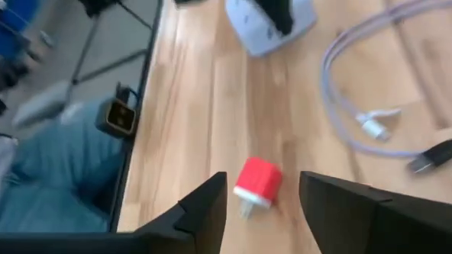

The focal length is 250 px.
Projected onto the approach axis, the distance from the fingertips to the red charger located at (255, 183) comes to 95 mm.
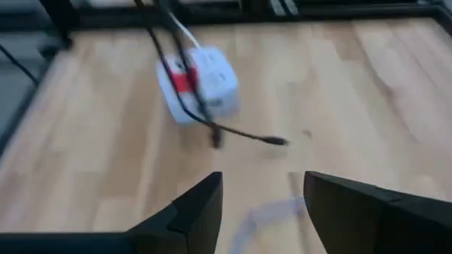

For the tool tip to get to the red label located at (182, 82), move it 80 mm left, 13 mm up and 215 mm forward.
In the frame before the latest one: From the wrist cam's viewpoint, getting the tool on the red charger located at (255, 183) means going down.
